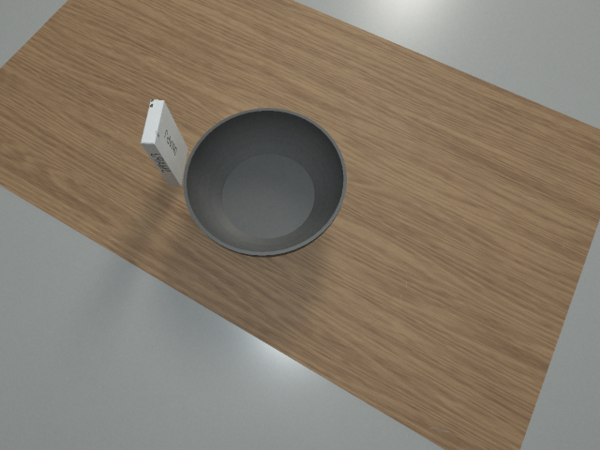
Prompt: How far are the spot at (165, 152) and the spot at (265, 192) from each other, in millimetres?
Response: around 95 mm

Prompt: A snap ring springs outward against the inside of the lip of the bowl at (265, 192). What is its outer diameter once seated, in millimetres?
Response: around 134 mm

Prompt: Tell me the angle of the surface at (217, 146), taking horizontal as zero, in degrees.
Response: around 60°

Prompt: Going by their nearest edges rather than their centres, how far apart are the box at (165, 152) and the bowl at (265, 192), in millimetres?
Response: around 15 mm

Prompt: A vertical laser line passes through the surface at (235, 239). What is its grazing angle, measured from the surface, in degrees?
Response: around 45°

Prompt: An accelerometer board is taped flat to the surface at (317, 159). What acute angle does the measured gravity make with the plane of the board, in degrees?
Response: around 44°

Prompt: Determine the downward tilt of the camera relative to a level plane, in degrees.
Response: around 70°

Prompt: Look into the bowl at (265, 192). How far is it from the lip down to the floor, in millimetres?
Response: around 37 mm

